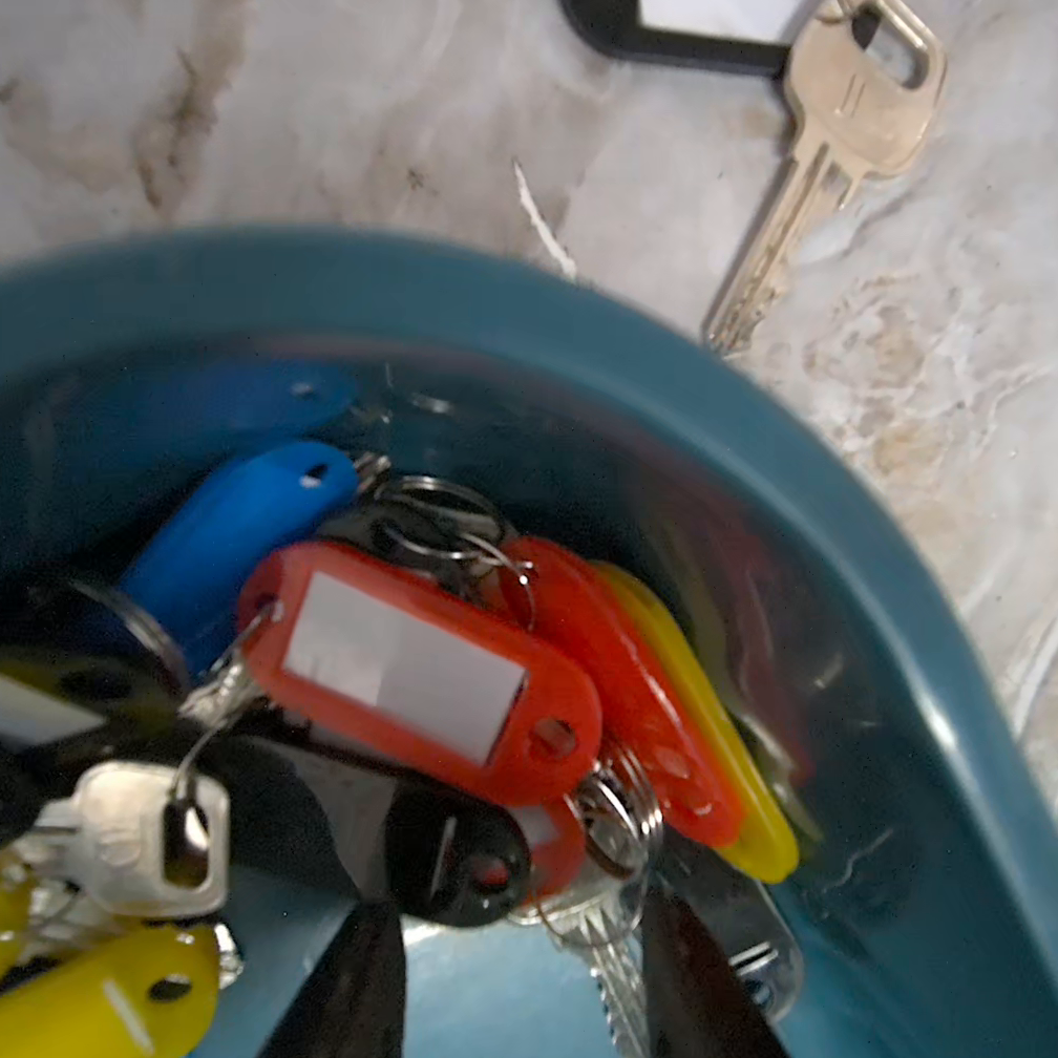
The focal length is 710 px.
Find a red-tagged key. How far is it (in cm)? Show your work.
Position in the image: (501, 731)
Opposite edges: (242, 593), (596, 756)
Span in the image = √((596 − 242)² + (756 − 593)²) = 390 px
Actual span ≈ 4.8 cm
Distance = focal length × actual span ÷ span in the image = 710 × 4.8 ÷ 390 = 8.7 cm
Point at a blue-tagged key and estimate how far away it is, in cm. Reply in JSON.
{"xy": [270, 494], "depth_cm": 8.6}
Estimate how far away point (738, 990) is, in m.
0.074
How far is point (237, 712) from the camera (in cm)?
9.2
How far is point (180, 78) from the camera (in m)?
0.093
